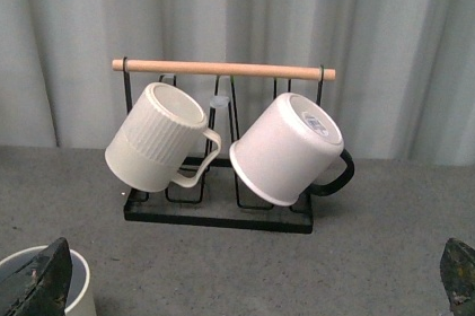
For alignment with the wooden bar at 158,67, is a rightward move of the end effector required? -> no
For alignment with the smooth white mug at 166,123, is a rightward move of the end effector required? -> no
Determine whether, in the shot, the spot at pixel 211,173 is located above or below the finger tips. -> In the shot, the spot at pixel 211,173 is above the finger tips.
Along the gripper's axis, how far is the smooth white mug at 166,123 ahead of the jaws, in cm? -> 32.5 centimetres in the pointing direction.
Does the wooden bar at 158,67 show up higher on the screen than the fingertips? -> Yes.
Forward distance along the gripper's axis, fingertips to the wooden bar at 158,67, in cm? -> Around 41.6 centimetres forward.
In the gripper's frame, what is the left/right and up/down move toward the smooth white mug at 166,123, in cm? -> The gripper should go 5.3 centimetres left and 13.3 centimetres down.
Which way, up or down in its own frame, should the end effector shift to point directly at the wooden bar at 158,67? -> In gripper coordinates, pointing straight at the wooden bar at 158,67 requires the gripper to move down.
